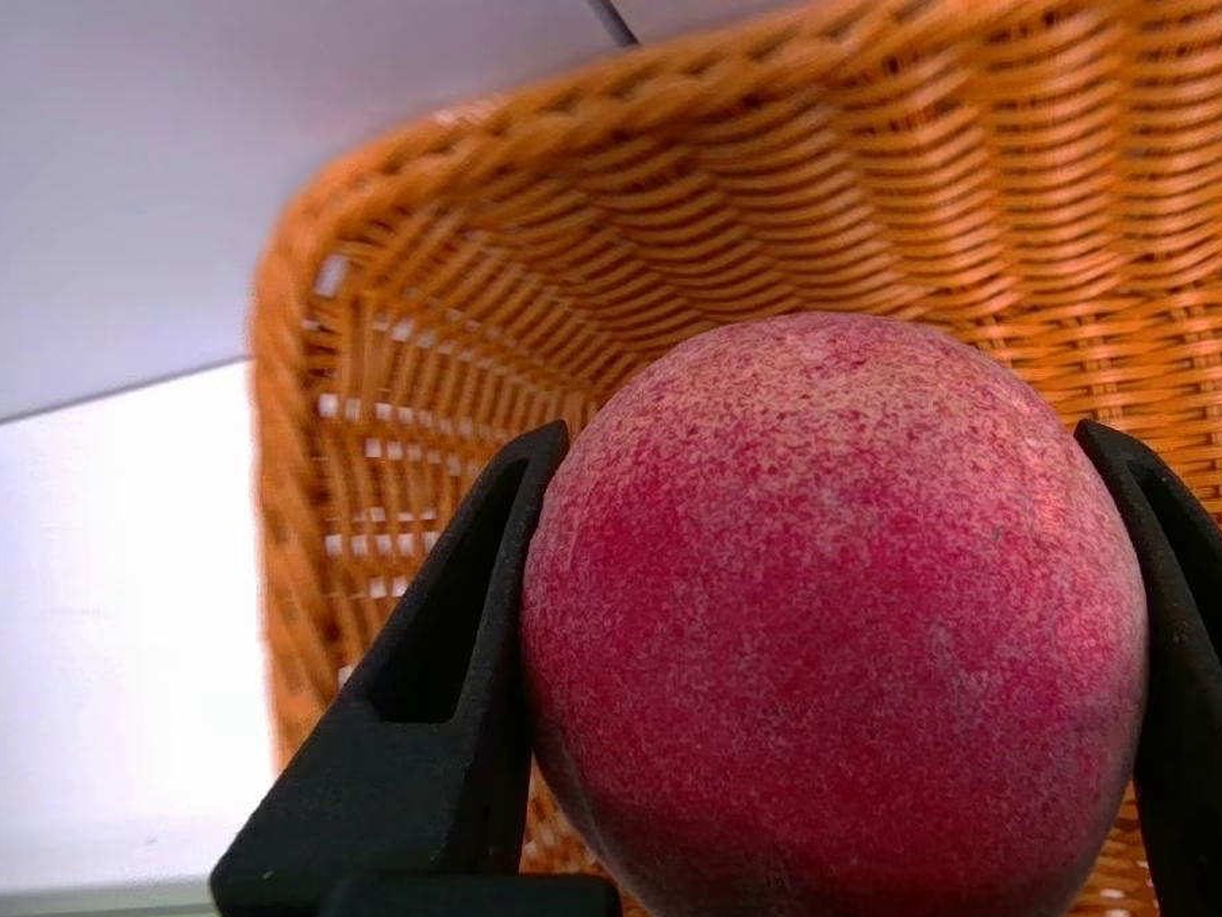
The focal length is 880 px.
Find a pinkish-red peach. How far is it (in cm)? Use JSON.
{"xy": [836, 597], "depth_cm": 7.4}
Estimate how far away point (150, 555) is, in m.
0.293
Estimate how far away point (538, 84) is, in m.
0.155
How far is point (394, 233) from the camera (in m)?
0.171
